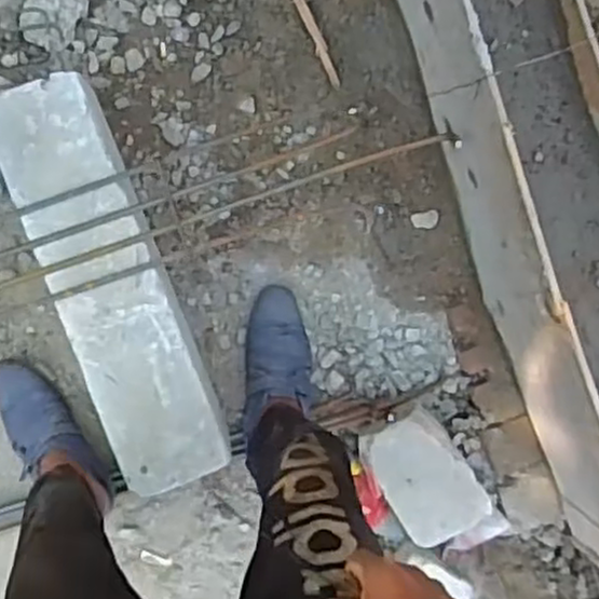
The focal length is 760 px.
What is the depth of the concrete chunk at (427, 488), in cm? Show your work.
Opposite edges: (391, 423), (461, 535)
Actual size: about 21.1 cm
Size in pixels = sqrt((461 - 391)^2 + (535 - 423)^2) = 132 px
Distance = focal length * actual size / size in pixels = 760 * 21.1 / 132 = 121.5 cm
